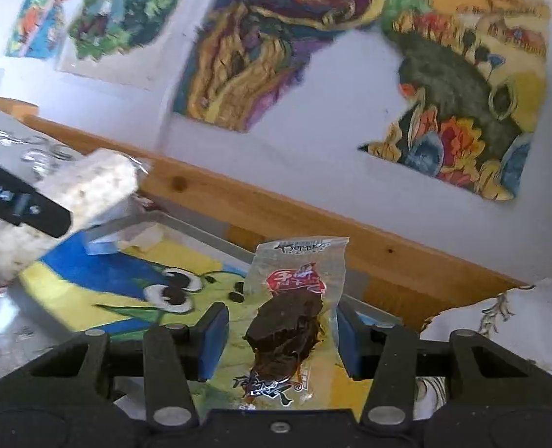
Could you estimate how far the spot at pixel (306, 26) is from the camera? ~0.478 meters
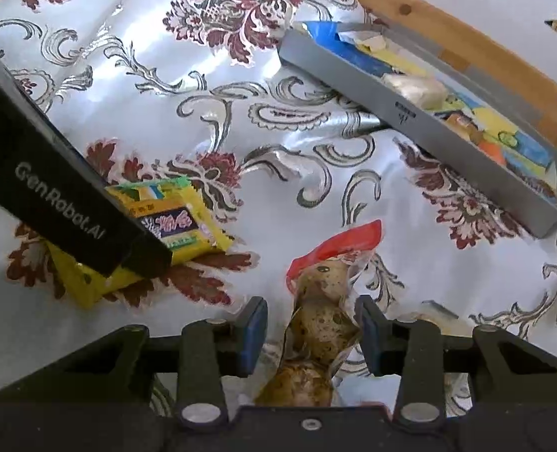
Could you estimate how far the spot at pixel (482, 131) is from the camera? ~0.432 meters
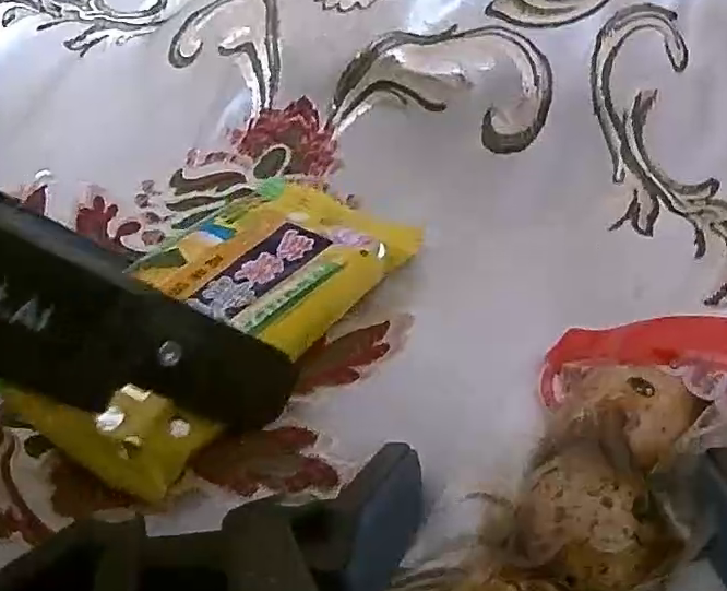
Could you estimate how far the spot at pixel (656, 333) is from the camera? ~0.166 meters
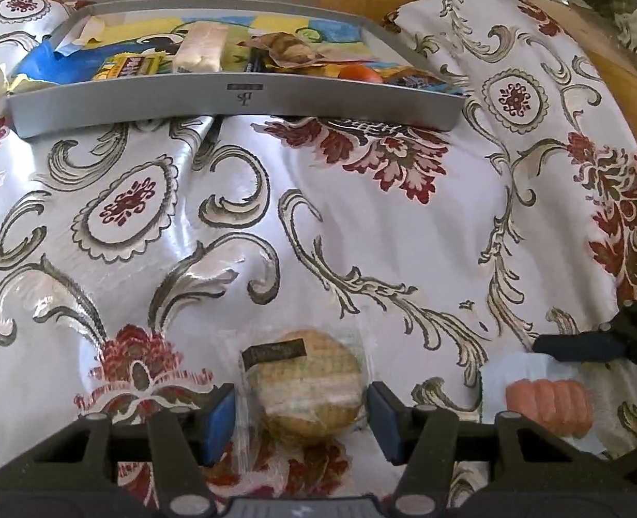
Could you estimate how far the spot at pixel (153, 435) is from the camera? ~0.078 meters
